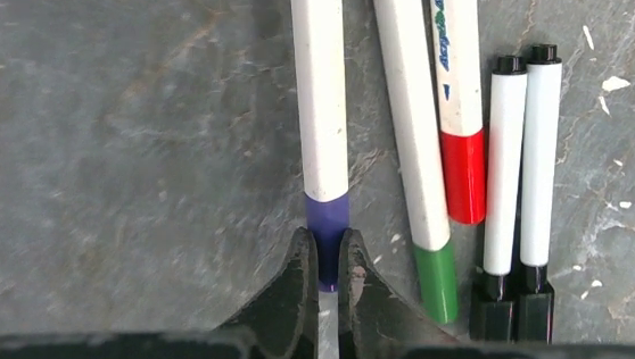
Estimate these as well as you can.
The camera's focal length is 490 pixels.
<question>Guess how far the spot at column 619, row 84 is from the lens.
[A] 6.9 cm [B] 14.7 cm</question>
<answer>[B]</answer>
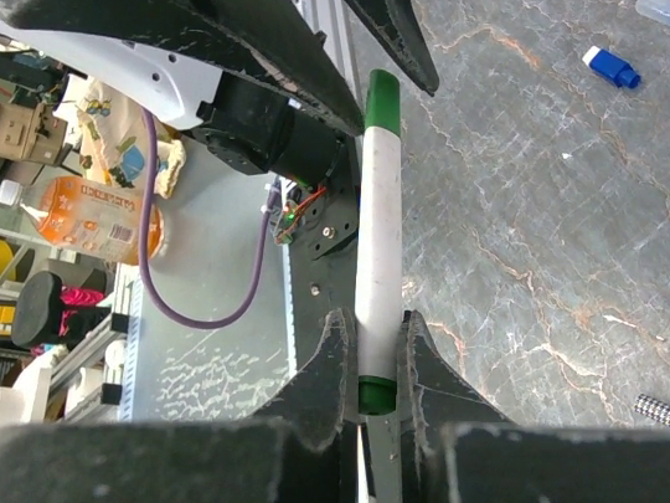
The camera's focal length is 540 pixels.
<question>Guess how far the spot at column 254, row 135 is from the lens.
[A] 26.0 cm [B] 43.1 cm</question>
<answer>[B]</answer>
